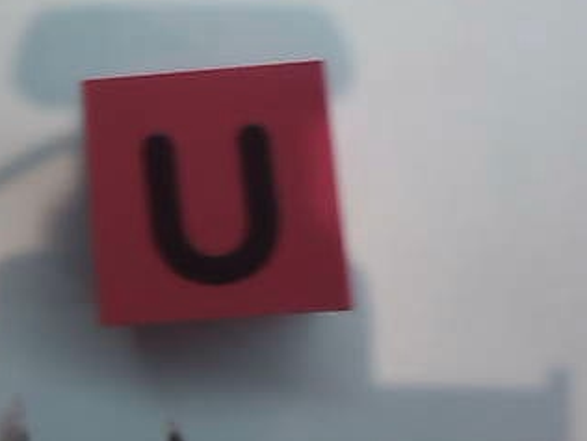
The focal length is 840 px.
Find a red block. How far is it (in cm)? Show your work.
Pixel: (210, 160)
Edge pixels: (206, 71), (225, 316)
Size in pixels = √((225 - 206)² + (316 - 71)²) = 246 px
Real size ≈ 5.0 cm
Distance from the camera = focal length × real size / size in pixels = 840 × 5.0 / 246 = 17.1 cm
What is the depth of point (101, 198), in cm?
17.2
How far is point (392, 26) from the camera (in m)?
0.225
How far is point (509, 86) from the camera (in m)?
0.221
